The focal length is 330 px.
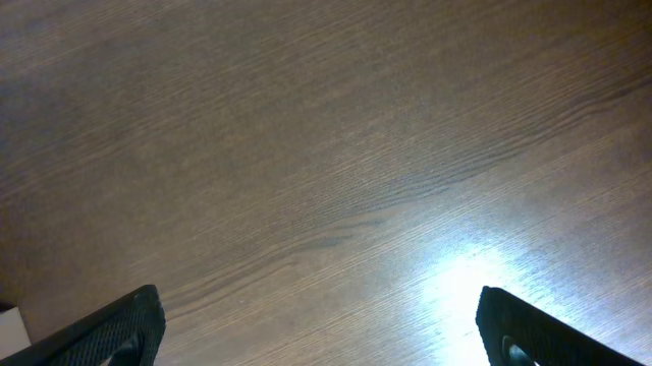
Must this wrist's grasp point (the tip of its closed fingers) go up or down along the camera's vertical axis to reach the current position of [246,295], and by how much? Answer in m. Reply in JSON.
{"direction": "down", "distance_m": 0.080}

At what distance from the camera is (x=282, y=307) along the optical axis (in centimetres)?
33.5

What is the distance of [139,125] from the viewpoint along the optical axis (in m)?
0.319

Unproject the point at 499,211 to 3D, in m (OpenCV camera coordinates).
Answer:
(0.189, 0.032, 0.352)

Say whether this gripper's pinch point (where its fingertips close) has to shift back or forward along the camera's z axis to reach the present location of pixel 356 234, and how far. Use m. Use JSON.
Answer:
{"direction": "forward", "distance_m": 0.245}

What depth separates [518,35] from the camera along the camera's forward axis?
349 mm

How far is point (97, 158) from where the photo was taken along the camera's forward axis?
0.316 meters

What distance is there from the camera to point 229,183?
0.328 metres

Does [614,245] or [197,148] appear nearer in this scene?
[197,148]

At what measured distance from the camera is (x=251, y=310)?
333mm

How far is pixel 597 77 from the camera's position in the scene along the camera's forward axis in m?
0.358

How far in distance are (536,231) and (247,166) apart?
1.038ft

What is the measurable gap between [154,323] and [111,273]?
285mm

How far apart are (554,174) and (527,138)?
0.050m

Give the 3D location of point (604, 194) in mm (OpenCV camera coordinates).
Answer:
(312, 14, 363)

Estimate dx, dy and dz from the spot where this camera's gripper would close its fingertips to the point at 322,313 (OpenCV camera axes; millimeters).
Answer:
(0, 101, 244)

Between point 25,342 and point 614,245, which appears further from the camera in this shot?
point 614,245

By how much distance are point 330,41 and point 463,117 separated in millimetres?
159

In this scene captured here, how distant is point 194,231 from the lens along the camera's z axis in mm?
326

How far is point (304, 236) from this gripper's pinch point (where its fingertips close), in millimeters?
242

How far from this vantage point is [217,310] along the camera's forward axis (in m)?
0.330

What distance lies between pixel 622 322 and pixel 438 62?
357 millimetres

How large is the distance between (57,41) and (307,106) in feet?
0.800

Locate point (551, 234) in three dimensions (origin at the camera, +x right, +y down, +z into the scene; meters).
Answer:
(0.250, 0.058, 0.358)

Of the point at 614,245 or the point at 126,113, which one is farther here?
the point at 614,245
